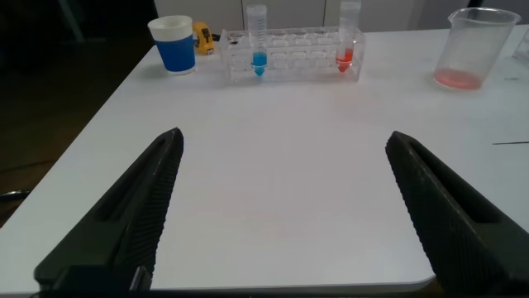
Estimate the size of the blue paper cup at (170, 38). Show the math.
Actual size ≈ 10.6 cm
Opposite edges: (169, 16), (173, 73)
Apparent size = √((173 - 169)² + (73 - 16)²) = 57 px
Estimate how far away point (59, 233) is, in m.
0.264
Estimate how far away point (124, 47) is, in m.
2.683
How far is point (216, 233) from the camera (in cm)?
25.4
